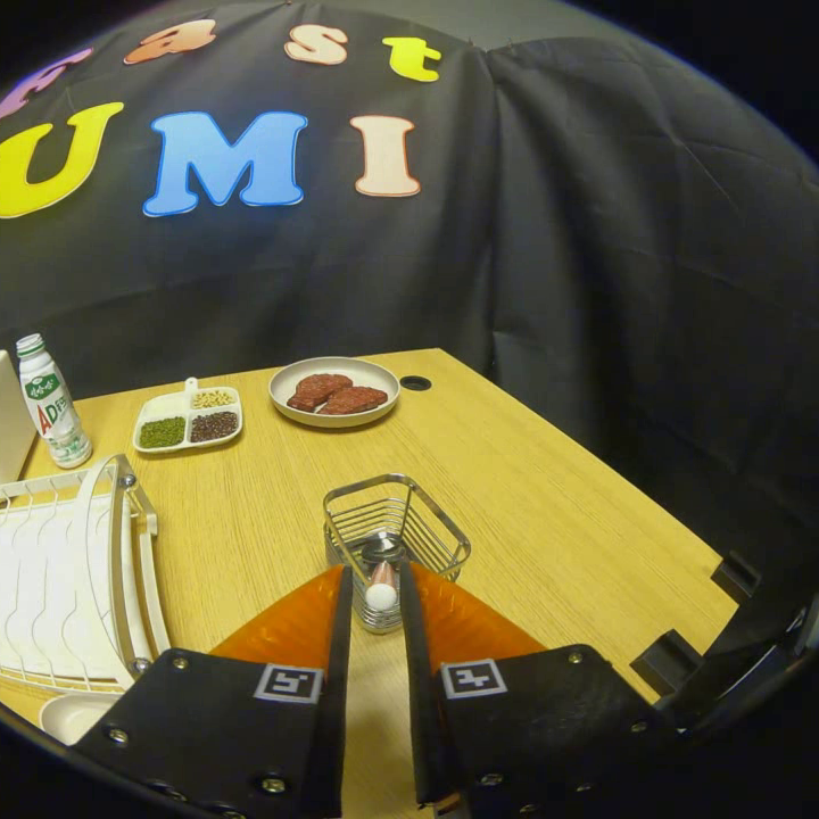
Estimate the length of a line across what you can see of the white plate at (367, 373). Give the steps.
Physical size ≈ 20.0 cm
Edges: (270, 391), (398, 391)
Apparent size = 398 − 270 = 128 px
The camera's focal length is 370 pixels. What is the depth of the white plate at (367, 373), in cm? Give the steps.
Distance from the camera = focal length × physical size ÷ apparent size = 370 × 20.0 ÷ 128 = 57.8 cm
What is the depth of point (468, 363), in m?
1.081
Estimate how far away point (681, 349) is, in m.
0.575
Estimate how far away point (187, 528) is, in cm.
32.3
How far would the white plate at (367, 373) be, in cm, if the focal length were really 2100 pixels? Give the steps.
Distance from the camera = focal length × physical size ÷ apparent size = 2100 × 20.0 ÷ 128 = 328.1 cm
